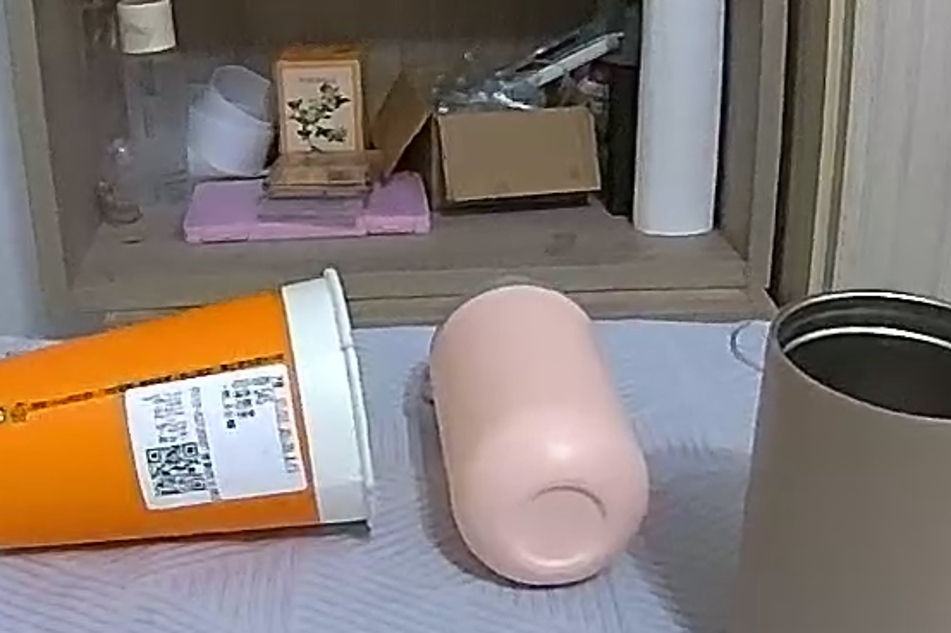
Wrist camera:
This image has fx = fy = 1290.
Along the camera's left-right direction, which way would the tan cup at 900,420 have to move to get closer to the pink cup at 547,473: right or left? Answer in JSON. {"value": "left"}
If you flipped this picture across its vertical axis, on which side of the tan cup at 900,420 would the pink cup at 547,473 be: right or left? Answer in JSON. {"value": "right"}
